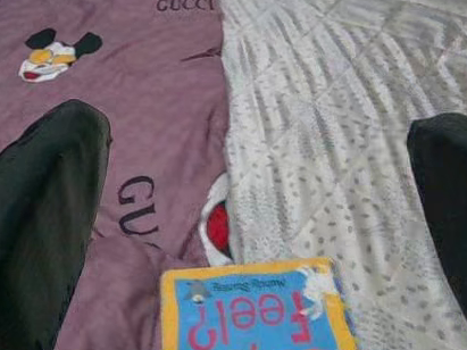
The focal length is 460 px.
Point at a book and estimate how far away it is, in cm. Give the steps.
Pixel: (253, 330)
Edge pixels: (161, 321), (350, 321)
Size in pixels = 350 - 161 = 189 px
Physical size ≈ 16.6 cm
Depth = focal length * physical size / size in pixels = 460 * 16.6 / 189 = 40.4 cm
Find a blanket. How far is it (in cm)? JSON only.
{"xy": [113, 44], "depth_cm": 73.6}
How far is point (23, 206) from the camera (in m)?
0.06
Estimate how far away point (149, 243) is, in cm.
46.6
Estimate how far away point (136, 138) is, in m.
0.58
